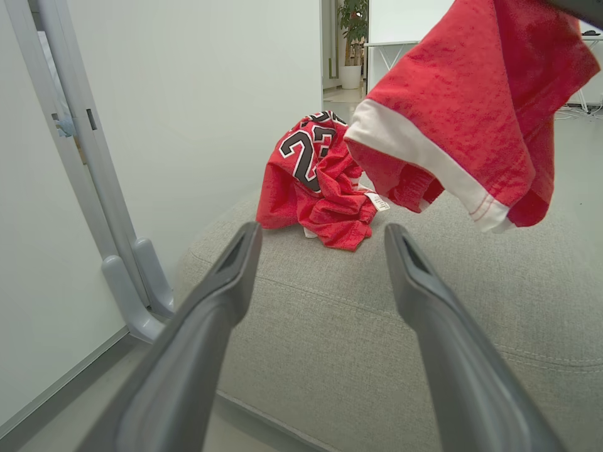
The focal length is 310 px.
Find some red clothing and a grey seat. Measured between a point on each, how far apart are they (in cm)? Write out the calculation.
Red clothing: pixel (311, 195), depth ≈ 37.6 cm
Grey seat: pixel (323, 372), depth ≈ 32.2 cm
Difference in the image plane ≈ 19.0 cm
Depth difference = 37.6 - 32.2 = 5.4 cm
Distance = √(difference in the image plane² + depth difference²) = √(19.0² + 5.4²) = 19.8 cm
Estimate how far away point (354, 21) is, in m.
4.59
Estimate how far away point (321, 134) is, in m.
0.37
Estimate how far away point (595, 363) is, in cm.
24.2
